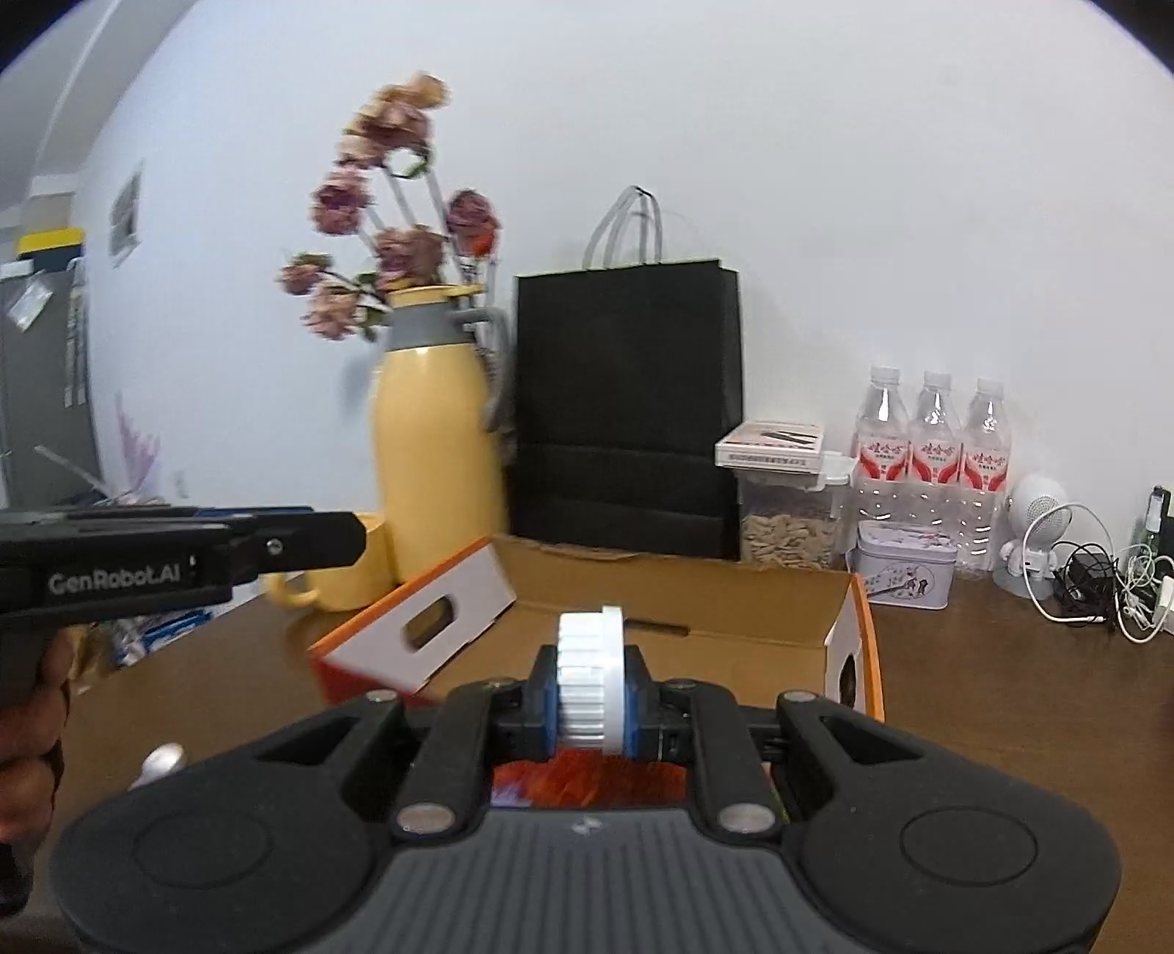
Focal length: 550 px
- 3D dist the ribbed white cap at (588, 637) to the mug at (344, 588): 467 millimeters
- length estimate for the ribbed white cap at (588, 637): 30 millimeters
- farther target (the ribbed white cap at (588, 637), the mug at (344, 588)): the mug
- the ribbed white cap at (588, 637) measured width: 14 millimeters
